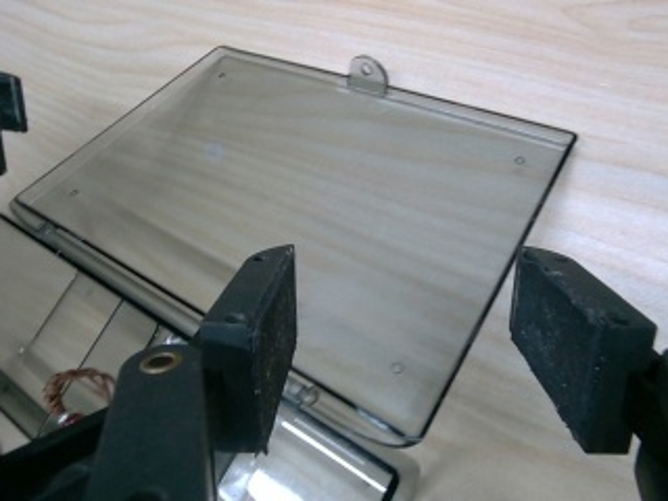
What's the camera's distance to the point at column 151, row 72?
26.1 cm from the camera.
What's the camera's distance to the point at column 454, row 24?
19.9 cm from the camera.
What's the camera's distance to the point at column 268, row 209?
19.8 cm from the camera.
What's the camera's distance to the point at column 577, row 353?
6.7 cm from the camera.
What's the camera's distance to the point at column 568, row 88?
16.9 cm from the camera.
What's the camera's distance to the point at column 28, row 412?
18.8 cm from the camera.
